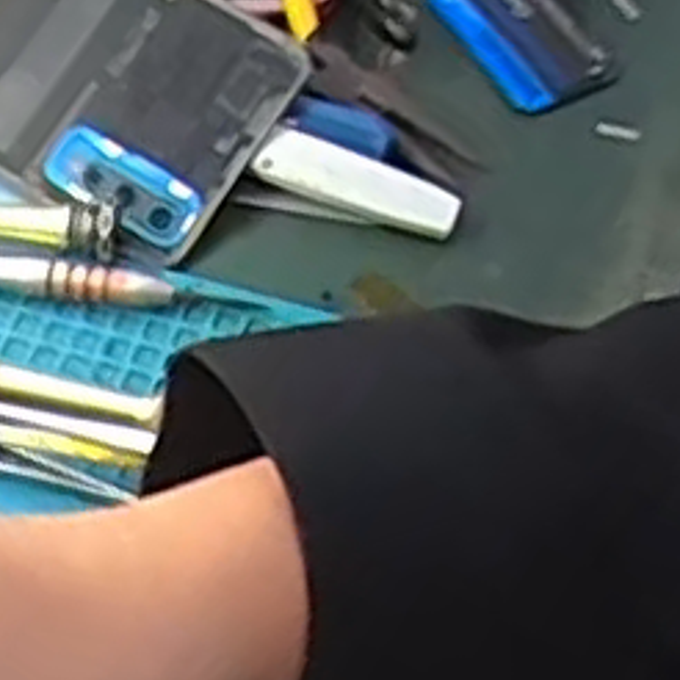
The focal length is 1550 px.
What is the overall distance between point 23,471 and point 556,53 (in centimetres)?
20.3

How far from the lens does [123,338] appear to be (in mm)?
386

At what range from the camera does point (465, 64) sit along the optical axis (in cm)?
45.0

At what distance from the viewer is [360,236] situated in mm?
414

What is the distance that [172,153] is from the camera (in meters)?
0.413

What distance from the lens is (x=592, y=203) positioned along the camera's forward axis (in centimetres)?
42.7

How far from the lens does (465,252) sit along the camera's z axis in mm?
417

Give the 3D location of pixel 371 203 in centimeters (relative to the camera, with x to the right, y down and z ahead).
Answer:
(0.8, -3.6, 41.3)

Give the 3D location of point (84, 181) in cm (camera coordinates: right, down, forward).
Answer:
(-6.8, -4.2, 40.8)

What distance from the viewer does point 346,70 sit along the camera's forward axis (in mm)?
436

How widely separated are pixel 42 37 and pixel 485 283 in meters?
0.137

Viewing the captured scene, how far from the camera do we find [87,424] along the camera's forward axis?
0.353m

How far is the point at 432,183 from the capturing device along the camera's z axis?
417 millimetres

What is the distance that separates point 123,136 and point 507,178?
0.104m

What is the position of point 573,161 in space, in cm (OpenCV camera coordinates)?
(6.3, -4.8, 43.3)
